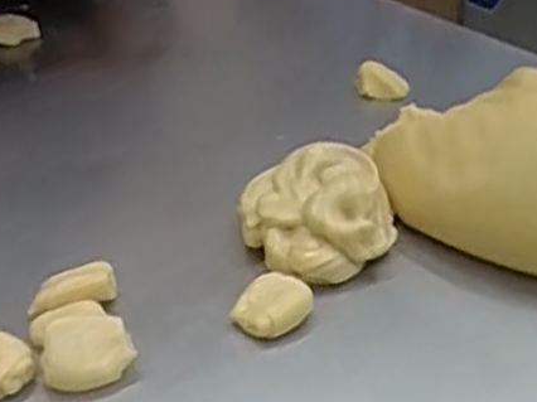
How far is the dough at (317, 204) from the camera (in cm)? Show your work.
Edge pixels: (237, 213), (394, 213)
Physical size: about 10.0 cm
Apparent size = 394 - 237 = 157 px
Focal length: about 900 px
Depth = focal length * physical size / apparent size = 900 * 10.0 / 157 = 57.3 cm
